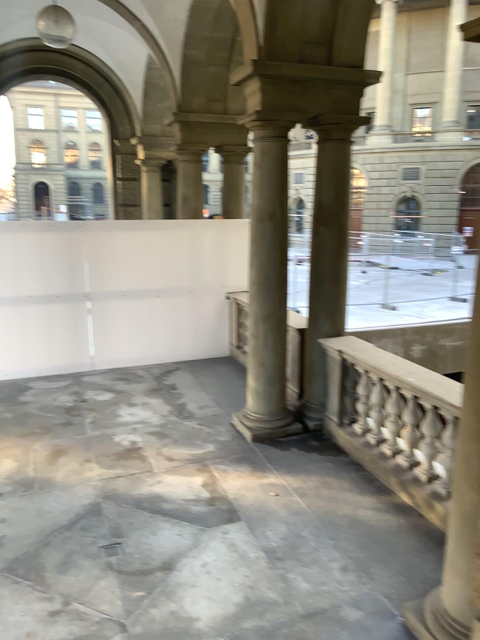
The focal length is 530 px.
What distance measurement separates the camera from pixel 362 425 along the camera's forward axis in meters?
4.93

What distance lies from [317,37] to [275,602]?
4484 millimetres

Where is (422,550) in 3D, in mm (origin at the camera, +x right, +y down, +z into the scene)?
(1250, 1614, 3627)

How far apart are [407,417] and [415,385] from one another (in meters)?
0.32

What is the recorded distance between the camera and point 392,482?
4.36 m

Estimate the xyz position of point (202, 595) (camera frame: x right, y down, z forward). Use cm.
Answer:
(-22, 171, 323)

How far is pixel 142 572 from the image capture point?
11.3ft

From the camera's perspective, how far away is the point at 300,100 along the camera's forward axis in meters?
4.86

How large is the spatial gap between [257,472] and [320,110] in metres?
3.34

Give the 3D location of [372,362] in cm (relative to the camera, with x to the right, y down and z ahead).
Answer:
(118, 44, 472)

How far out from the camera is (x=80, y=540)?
3.76 metres

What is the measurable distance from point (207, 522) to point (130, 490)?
0.79 metres

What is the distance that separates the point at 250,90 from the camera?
4883mm

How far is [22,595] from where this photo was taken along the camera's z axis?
3.22 meters

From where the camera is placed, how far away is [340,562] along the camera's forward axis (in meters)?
3.52

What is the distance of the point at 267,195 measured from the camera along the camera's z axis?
16.4 ft

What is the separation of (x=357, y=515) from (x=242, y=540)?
36.6 inches
